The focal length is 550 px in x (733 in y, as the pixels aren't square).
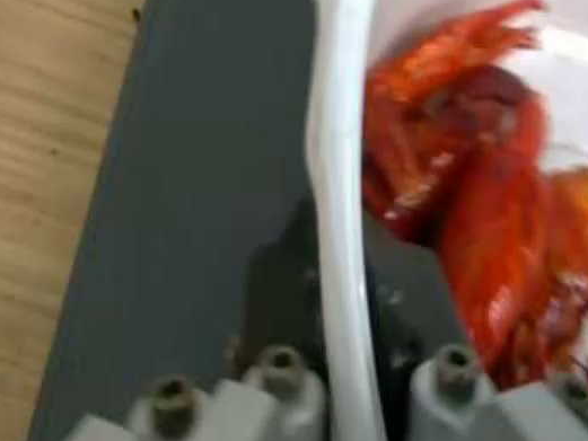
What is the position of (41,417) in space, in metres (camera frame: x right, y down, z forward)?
(-0.065, 0.038, 0.138)

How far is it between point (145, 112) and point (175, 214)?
0.027 meters

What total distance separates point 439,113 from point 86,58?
0.108 meters

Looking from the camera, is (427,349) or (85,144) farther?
(85,144)

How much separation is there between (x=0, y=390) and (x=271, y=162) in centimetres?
9.1

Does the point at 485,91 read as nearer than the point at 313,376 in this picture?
No

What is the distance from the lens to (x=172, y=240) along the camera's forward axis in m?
0.162

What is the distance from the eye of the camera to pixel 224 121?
17.7 cm

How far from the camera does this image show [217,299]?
0.161m

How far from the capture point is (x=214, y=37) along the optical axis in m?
0.185

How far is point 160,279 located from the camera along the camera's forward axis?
15.8 centimetres

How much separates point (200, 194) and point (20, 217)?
51mm

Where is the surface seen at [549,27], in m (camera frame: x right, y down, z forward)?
(0.089, -0.051, 0.196)

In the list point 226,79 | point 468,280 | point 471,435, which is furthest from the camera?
point 226,79

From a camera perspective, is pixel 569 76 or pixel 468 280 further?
pixel 569 76

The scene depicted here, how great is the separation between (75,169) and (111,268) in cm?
2.6

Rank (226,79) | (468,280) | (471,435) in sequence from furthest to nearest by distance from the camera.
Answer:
(226,79) > (468,280) > (471,435)

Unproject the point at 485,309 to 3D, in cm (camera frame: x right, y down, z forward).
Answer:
(4.5, 1.6, 13.0)

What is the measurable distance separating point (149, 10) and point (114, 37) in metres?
0.013

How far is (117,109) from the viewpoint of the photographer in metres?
0.168

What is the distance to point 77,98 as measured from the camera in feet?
0.549

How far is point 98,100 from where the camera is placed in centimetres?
16.9

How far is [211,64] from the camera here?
182 mm
